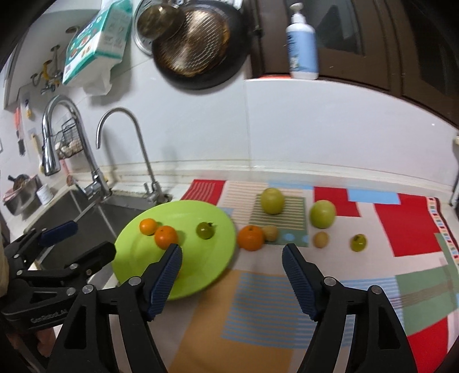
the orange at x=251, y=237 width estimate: 4.0 cm
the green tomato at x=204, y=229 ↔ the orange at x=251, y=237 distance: 7.8 cm
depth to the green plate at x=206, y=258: 25.2 cm
